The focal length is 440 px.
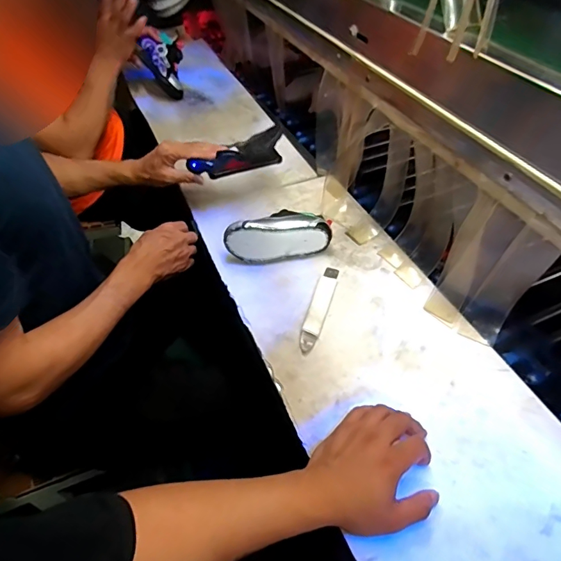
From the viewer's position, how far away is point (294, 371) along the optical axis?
1.951 ft

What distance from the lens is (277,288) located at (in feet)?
2.295

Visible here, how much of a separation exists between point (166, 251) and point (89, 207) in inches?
25.27

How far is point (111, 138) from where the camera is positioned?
46.78 inches

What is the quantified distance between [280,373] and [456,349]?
243 mm

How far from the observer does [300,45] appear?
2.870 feet

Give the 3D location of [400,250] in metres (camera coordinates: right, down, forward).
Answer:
(0.201, -0.050, 0.739)

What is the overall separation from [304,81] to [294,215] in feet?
2.118

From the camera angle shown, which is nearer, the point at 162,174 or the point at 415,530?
the point at 415,530

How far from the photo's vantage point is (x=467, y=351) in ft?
1.983

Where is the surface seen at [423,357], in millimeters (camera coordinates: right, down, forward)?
(195, 104, 603)

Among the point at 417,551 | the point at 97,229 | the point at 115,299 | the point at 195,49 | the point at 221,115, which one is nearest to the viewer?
the point at 417,551

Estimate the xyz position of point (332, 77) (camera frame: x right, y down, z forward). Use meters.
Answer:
(0.093, -0.367, 0.799)

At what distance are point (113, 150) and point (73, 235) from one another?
0.636 metres

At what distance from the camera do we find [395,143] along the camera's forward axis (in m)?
0.681

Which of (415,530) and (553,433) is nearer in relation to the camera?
(415,530)

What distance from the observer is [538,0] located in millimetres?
585

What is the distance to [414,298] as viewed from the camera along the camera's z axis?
674 mm

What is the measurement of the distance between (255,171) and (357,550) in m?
0.695

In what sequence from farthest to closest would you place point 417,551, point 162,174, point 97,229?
1. point 97,229
2. point 162,174
3. point 417,551

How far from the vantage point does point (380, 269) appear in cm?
72.0

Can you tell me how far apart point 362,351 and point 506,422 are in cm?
19.2

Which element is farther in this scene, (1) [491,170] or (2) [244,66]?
(2) [244,66]
